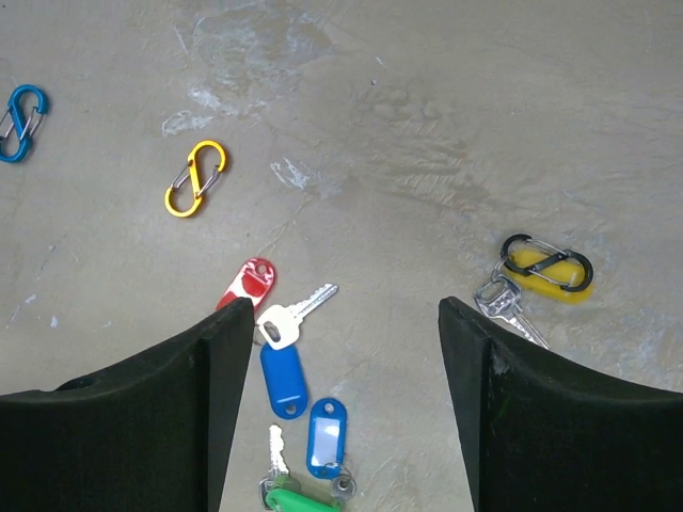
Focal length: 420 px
**Gust hitting the black clip at (556, 255) on its centre-facing side: would it move right or left in the photo?
(A) right
(B) left**
(A)

**A crop window is centered on the silver key at (279, 324). To re-center it on the black clip at (556, 255), which way should it slide, right or left?
(A) left
(B) right**
(B)

**Which edge of the red-tagged key at (254, 280), right or left as the camera sees it, should a person grab to hold it at the end nearest the gripper?
(A) left
(B) right**
(B)

